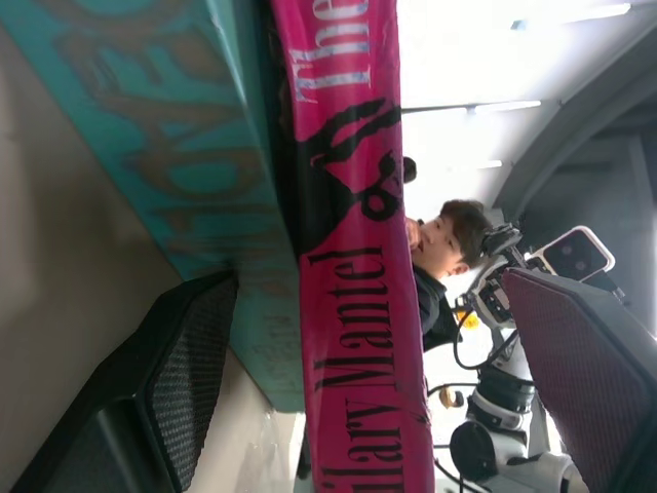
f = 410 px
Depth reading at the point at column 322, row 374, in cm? 7.8 cm
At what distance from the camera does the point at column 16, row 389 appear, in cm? 6.0 cm
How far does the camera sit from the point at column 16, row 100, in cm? 6.0 cm
